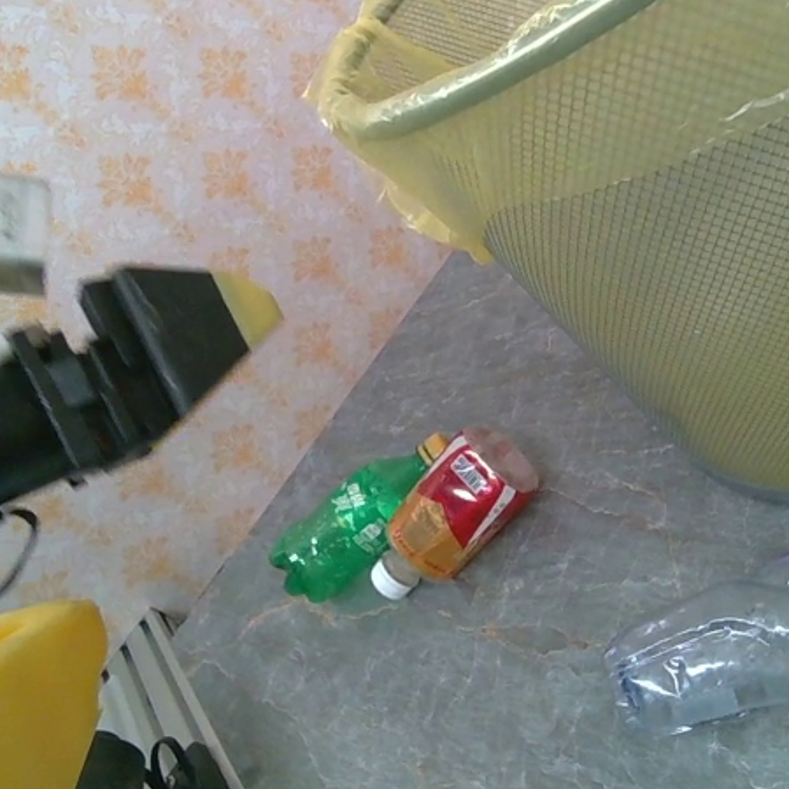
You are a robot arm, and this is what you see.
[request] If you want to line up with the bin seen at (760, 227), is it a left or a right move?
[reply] Right.
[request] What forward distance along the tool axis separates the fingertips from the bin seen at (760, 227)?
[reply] 14.1 cm.
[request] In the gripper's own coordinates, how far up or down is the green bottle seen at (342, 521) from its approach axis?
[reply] Down 23.7 cm.
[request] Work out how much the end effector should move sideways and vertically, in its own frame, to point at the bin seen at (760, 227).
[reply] Right 9.5 cm, up 2.3 cm.
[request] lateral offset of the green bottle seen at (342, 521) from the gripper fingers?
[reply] Left 7.8 cm.
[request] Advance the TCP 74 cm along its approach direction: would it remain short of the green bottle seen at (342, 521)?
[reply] No.
